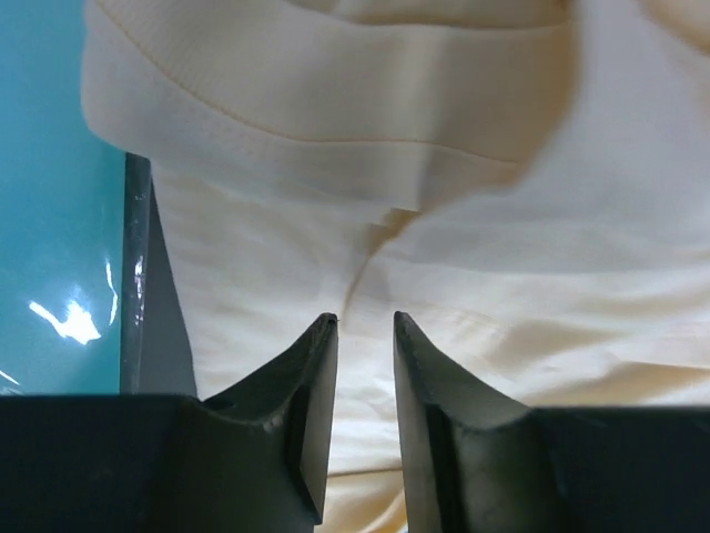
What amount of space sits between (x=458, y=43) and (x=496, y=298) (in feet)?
0.312

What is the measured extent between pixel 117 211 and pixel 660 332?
0.690ft

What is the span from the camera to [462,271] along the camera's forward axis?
0.520 ft

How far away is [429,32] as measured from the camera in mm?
105

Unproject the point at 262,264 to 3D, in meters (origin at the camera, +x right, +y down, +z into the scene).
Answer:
(-0.034, -0.001, 0.150)

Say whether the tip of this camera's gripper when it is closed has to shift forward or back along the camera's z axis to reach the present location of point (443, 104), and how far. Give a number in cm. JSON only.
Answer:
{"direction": "back", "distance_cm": 3.5}

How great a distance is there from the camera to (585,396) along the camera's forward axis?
8.41 inches

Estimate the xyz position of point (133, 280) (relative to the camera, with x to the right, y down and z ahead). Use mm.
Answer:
(-78, 4, 147)

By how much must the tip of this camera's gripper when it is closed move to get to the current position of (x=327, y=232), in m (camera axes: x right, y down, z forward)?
(-0.012, -0.031, -0.005)

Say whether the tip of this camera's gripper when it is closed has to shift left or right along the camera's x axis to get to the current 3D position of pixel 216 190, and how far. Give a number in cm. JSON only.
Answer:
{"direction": "left", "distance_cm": 4.5}

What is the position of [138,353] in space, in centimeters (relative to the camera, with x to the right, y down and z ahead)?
(-8.7, 3.4, 16.8)

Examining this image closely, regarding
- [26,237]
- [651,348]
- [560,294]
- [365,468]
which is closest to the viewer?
[26,237]

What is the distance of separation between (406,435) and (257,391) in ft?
0.119

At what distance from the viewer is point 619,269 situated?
150mm

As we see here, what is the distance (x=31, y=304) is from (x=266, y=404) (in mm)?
123

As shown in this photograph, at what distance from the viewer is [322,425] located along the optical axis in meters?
0.103

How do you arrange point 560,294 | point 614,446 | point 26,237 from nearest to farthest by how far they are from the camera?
point 614,446
point 26,237
point 560,294

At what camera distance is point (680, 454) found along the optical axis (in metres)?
0.031

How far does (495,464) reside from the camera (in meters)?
0.042

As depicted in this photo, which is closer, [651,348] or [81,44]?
[81,44]

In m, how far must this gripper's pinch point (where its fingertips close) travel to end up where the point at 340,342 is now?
0.031

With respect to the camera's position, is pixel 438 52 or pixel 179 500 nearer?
pixel 179 500

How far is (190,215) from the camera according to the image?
135mm

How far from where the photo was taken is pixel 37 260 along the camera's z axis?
138 millimetres

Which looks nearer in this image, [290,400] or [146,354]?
[290,400]

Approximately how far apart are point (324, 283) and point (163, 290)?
56 millimetres

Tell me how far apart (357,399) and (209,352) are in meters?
0.071
